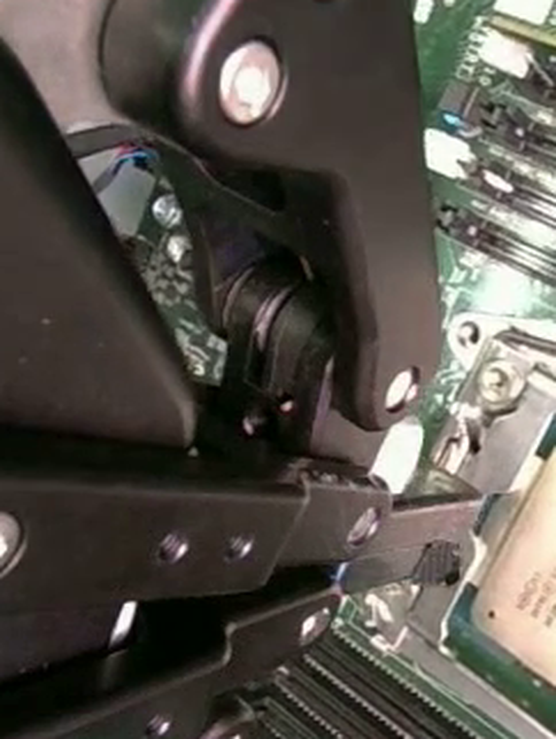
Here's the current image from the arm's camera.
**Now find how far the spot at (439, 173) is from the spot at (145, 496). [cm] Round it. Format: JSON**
{"answer_cm": 12}

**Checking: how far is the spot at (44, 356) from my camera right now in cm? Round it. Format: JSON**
{"answer_cm": 7}

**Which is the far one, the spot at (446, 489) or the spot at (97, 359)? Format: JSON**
{"answer": "spot at (446, 489)"}

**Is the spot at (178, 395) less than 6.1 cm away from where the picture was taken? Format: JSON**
{"answer": false}

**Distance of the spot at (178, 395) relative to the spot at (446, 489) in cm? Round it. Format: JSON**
{"answer_cm": 8}

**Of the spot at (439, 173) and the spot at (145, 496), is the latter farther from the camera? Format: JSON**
{"answer": false}

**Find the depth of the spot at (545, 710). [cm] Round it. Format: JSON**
{"answer_cm": 17}

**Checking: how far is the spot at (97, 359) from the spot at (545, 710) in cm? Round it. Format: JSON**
{"answer_cm": 13}

